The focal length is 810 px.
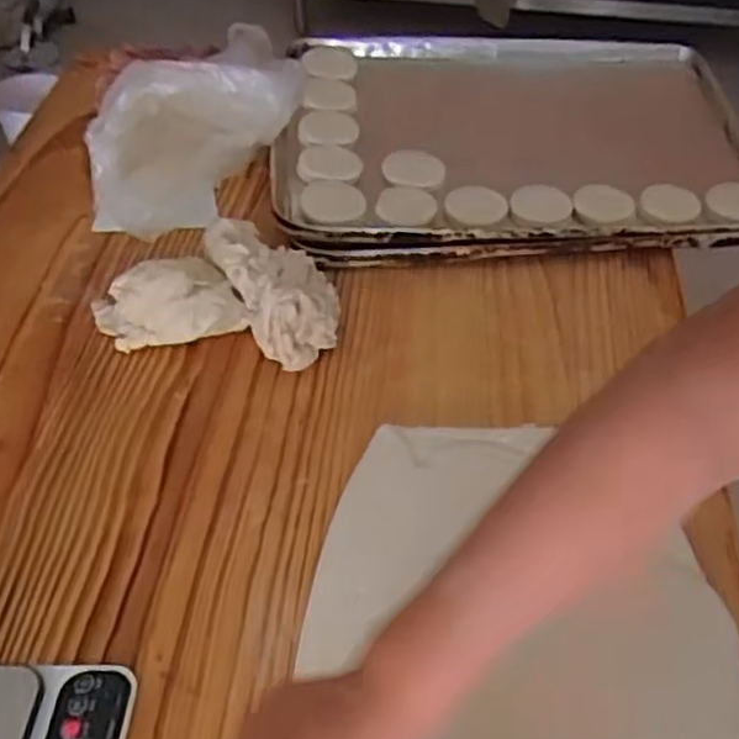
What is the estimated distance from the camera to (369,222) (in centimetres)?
81.4

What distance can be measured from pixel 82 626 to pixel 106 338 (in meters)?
0.273

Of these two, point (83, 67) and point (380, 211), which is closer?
point (380, 211)

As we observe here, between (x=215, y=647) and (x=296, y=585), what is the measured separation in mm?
72

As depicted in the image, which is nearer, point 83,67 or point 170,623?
point 170,623

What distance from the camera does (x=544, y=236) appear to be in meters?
0.804

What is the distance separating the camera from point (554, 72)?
85.2cm

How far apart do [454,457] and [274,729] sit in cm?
32.0

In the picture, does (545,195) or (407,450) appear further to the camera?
(545,195)

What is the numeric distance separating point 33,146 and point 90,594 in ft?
1.735

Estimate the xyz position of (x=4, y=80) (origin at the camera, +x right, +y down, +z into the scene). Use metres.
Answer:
(-0.612, -0.490, 1.510)

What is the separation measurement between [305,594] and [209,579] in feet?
0.241

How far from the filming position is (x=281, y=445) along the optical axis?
706mm

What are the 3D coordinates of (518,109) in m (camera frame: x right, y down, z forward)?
(0.165, -0.281, 0.883)

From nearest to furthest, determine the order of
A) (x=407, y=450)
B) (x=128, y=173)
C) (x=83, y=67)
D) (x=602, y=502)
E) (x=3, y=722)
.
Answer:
1. (x=602, y=502)
2. (x=3, y=722)
3. (x=407, y=450)
4. (x=128, y=173)
5. (x=83, y=67)

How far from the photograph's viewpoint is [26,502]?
26.46 inches

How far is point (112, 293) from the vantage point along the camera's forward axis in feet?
2.481

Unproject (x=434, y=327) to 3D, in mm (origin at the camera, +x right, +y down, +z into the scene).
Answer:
(65, -38, 765)

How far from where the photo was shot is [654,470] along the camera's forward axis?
1.197ft

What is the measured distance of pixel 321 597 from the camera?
2.037 ft

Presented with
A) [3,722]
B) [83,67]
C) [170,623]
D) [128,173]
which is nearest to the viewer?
[3,722]

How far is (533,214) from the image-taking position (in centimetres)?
80.6

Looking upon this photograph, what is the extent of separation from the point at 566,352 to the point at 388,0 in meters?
1.033
